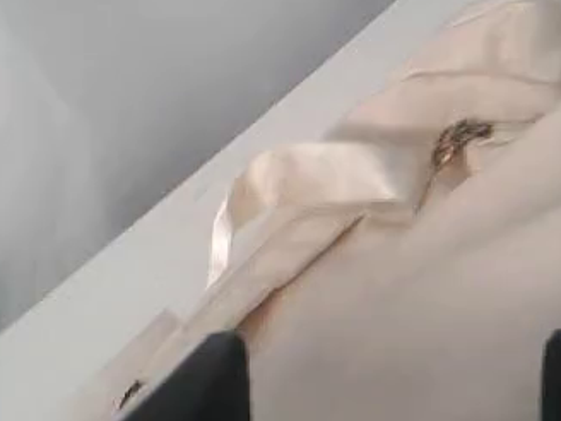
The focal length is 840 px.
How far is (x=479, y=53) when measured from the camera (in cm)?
39.3

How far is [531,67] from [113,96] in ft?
1.268

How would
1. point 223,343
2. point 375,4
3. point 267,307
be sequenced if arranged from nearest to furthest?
point 223,343 < point 267,307 < point 375,4

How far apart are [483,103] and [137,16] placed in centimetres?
36.0

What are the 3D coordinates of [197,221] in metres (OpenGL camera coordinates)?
(-0.062, -0.008, -0.649)

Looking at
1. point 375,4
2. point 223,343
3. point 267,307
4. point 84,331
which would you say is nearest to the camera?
point 223,343

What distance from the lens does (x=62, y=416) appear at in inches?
21.11

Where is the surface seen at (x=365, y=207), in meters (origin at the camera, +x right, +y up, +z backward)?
(0.040, 0.001, -0.401)

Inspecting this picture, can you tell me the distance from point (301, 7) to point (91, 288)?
318 mm

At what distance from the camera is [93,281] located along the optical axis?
25.40 inches

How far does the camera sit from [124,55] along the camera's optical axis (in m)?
0.674

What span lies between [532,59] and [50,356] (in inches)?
15.02

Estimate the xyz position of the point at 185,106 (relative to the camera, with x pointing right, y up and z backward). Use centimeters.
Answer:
(-7.9, 8.7, -72.0)

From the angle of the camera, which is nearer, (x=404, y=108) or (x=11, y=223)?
(x=404, y=108)

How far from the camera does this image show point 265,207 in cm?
44.5

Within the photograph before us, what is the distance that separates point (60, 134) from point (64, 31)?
0.252 feet

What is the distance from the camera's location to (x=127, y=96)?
2.249 feet

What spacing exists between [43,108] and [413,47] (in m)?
0.303

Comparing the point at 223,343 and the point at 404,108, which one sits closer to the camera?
the point at 223,343

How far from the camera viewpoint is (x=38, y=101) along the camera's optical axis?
64.2cm

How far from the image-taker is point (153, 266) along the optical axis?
0.627 m

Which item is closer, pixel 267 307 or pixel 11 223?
pixel 267 307

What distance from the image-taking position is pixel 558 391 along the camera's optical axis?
10.6 cm
